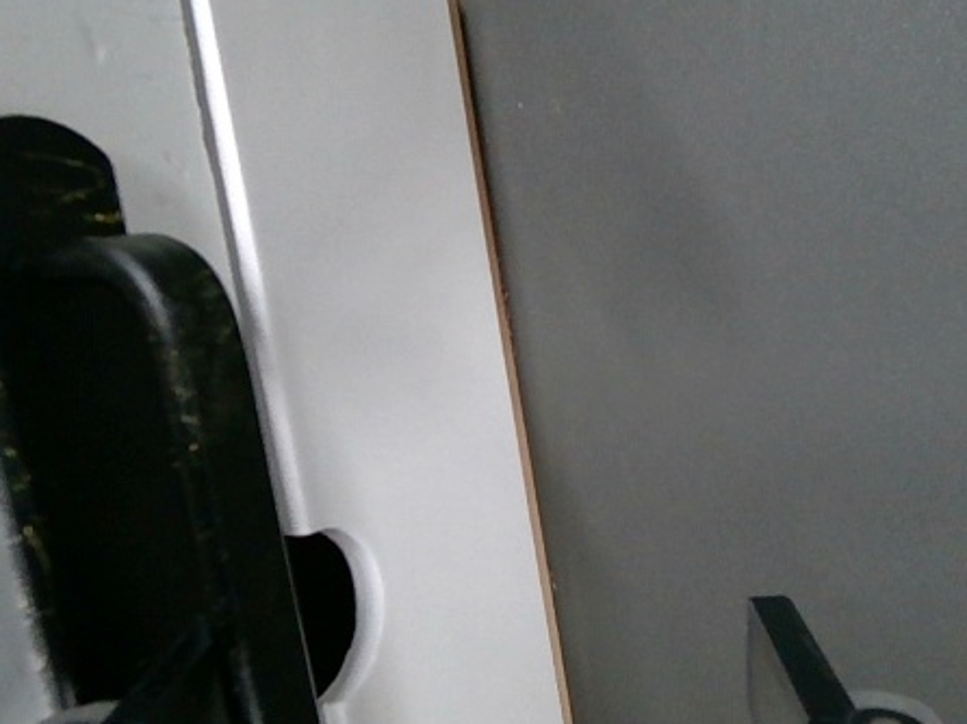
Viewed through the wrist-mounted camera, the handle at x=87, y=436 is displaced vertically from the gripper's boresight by 1.9 inches up.
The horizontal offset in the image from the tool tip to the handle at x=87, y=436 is 2.5 inches to the left.
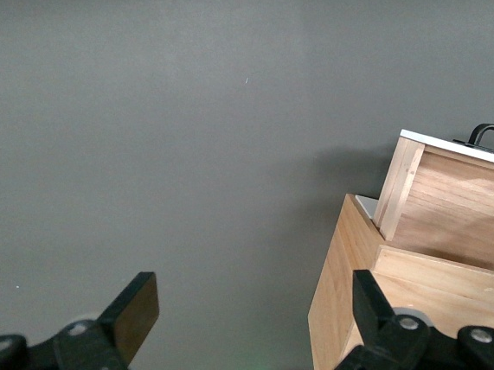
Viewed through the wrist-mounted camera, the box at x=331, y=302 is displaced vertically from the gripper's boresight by 6.9 inches down.
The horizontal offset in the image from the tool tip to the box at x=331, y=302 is 3.6 inches to the right.
